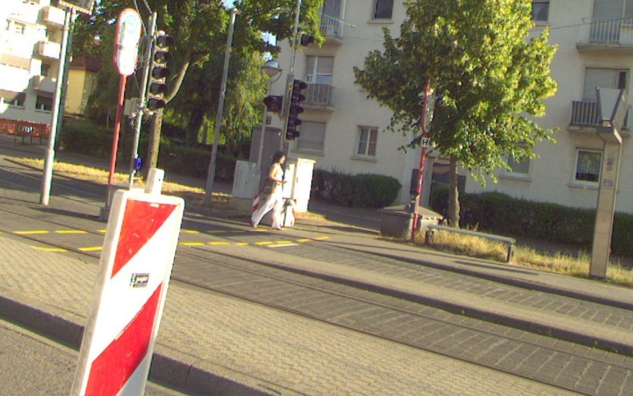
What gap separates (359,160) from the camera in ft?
95.8

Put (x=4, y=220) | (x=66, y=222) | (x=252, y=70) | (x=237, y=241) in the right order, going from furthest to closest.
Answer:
1. (x=252, y=70)
2. (x=237, y=241)
3. (x=66, y=222)
4. (x=4, y=220)

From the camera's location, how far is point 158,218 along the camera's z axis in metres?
13.9

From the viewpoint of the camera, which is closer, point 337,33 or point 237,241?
point 237,241

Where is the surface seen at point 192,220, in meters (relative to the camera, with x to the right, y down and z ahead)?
(-2.65, 0.47, 14.47)

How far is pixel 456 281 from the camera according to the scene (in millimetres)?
11519

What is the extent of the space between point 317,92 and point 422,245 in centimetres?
1563

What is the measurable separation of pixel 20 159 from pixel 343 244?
17.2 metres

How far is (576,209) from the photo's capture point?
25003 mm

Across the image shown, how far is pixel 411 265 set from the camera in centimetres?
1252

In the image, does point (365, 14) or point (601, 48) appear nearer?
point (601, 48)

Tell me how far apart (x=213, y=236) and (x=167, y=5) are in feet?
28.9

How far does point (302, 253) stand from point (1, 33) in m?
48.0

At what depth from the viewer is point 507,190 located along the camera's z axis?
85.9 ft

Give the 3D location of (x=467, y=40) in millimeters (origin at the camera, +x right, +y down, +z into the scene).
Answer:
(3005, -3020, 13292)

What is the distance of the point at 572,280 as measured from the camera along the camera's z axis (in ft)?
42.1

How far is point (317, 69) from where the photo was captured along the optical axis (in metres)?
30.5

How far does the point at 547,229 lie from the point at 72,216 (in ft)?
50.1

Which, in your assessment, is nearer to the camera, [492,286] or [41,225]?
[41,225]

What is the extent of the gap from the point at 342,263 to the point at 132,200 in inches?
150

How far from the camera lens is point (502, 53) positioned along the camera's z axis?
14276 mm

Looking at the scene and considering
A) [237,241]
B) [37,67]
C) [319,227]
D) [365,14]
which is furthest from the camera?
[37,67]

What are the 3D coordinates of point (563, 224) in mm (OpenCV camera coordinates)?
(7662, 781, 21272)
